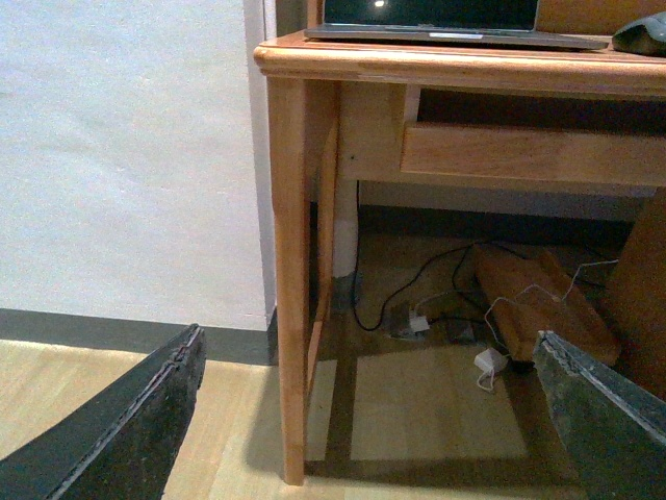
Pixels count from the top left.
i need the depth for the white adapter seen at <484, 363>
Tell me briefly.

Close to 947 mm.

Which one is more distant from the lens: the desk leg seen at <291, 292> or the spot at <272, 26>? Answer in a sentence.

I'd go with the spot at <272, 26>.

How far does the white wall seen at <125, 156> lie from the point of view of this shot? Tell me briefly.

Roughly 740 mm.

